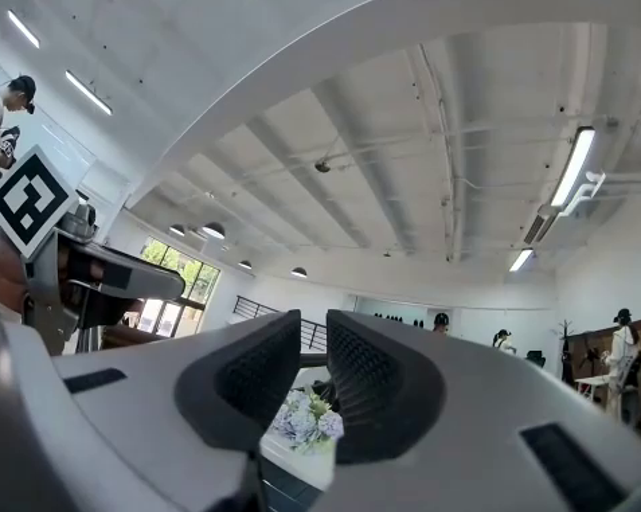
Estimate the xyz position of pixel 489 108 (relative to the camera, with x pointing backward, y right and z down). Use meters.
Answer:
(-1.477, 1.917, -1.522)

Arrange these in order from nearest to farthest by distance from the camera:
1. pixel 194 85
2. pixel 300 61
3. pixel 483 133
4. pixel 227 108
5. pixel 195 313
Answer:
pixel 300 61 → pixel 227 108 → pixel 483 133 → pixel 194 85 → pixel 195 313

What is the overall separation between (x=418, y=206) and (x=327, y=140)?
228.7 centimetres

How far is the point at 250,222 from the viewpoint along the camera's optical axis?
6526mm

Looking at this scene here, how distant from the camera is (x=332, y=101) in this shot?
2.134 meters

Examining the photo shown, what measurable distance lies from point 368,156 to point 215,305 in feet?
28.246

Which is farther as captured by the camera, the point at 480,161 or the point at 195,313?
the point at 195,313

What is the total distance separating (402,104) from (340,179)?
197.6 centimetres

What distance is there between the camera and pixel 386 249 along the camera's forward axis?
247.38 inches

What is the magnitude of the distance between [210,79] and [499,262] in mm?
7773

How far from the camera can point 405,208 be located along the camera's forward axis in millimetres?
4042

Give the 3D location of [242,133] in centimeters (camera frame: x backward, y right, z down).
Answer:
(-313.3, -145.1, -220.8)

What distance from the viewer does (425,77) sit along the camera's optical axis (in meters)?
1.398

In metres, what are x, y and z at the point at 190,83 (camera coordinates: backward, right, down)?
(-2.173, -2.143, -2.682)

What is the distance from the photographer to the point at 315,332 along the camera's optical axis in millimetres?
7074

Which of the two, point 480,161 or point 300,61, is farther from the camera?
point 480,161

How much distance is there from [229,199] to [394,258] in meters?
5.598

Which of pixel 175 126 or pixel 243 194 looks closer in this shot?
pixel 175 126

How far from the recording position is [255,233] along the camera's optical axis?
7505 millimetres

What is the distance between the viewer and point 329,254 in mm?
7573

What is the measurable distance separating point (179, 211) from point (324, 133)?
720.0 cm

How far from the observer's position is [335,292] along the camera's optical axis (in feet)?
23.907

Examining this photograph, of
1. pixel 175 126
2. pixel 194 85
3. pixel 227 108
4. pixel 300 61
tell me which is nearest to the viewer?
pixel 300 61
